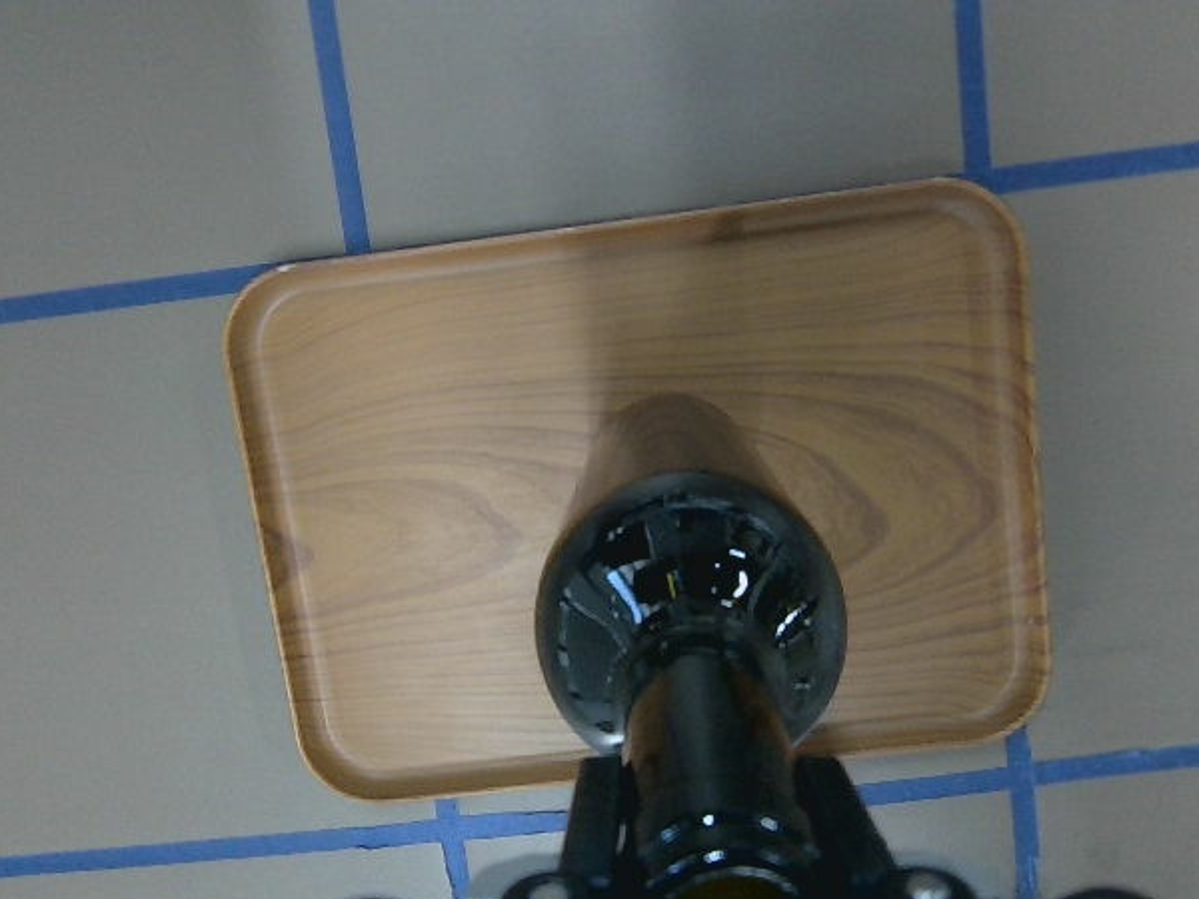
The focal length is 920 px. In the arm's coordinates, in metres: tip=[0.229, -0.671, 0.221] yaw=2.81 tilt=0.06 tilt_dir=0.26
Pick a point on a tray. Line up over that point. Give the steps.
Tray: at (424, 390)
Where the gripper would land: (708, 814)
Offset right in the image: about -0.108 m
Offset up in the image: about 0.065 m
Image right, in the arm's axes = (cos(yaw), sin(yaw)) = (cos(2.81), sin(2.81)) = (-0.946, 0.326)
Image up, in the arm's axes = (-sin(yaw), cos(yaw)) = (-0.326, -0.946)
Move = offset right * image right + offset up * image up = -0.108 * (-0.946, 0.326) + 0.065 * (-0.326, -0.946) = (0.081, -0.097) m
Target = tip + move = (0.229, -0.671) + (0.081, -0.097) = (0.310, -0.768) m
Distance to move = sqrt(0.081^2 + (-0.097)^2) = 0.126 m
Lined up before moving (within 0.02 m)? 0.126 >= 0.02, so no
